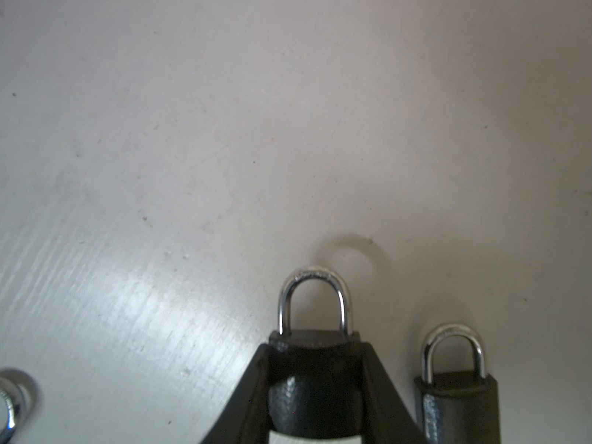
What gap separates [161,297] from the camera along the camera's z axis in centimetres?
11.4

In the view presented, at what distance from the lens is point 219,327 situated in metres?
0.113

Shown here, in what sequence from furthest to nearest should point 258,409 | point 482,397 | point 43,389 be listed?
1. point 43,389
2. point 482,397
3. point 258,409

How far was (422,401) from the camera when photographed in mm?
101

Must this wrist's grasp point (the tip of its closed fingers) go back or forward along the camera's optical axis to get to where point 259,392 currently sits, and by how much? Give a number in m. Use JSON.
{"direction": "back", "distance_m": 0.022}

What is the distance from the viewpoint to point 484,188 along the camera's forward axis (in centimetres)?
10.0

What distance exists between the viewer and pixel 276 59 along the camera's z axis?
4.08 inches

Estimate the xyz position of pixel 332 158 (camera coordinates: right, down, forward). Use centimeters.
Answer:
(1.6, -2.5, 10.4)

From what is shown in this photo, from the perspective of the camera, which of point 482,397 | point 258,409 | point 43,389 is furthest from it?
point 43,389

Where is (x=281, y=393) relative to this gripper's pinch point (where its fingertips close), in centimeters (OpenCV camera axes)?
(-1.1, 0.3, -1.4)

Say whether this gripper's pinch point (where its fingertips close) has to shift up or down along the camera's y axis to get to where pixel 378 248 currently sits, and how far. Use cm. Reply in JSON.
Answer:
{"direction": "up", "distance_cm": 3.8}

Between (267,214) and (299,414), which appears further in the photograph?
(267,214)

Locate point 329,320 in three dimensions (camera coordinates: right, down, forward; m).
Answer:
(0.015, 0.040, 0.109)

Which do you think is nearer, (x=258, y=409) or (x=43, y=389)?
(x=258, y=409)

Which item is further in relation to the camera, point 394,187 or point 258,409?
point 394,187

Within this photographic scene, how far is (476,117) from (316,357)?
110 millimetres

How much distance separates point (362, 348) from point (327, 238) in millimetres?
41

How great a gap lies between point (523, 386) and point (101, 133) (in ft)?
0.690

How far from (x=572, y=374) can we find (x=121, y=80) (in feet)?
0.751

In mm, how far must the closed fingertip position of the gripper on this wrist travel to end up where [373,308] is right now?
32

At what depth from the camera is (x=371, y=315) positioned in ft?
0.353

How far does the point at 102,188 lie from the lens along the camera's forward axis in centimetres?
11.2

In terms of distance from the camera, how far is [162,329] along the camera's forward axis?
114 millimetres

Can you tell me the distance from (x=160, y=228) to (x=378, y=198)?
0.094 m

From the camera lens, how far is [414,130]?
0.101 meters

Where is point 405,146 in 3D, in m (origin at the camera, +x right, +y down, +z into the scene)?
(0.047, -0.030, 0.102)

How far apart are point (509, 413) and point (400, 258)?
82 mm
